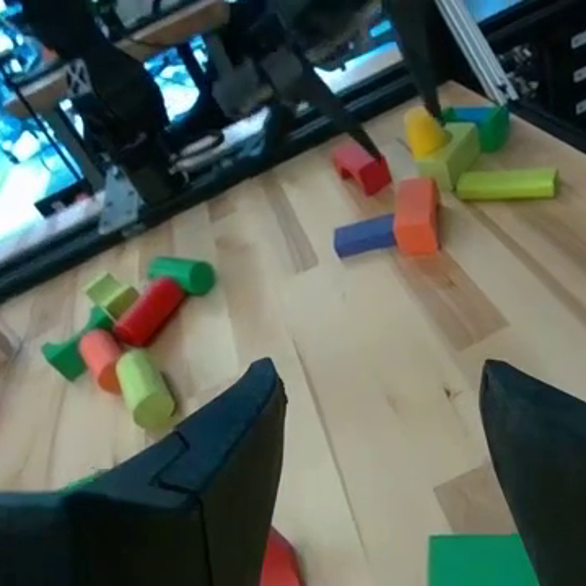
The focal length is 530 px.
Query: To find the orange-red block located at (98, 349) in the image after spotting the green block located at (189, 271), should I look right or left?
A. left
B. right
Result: A
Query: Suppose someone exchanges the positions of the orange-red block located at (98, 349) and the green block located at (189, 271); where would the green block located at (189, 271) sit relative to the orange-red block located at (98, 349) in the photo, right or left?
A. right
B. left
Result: B
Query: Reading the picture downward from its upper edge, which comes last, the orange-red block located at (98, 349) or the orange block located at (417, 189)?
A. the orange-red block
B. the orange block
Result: A
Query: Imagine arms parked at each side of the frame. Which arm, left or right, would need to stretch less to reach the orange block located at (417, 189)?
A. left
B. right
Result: B
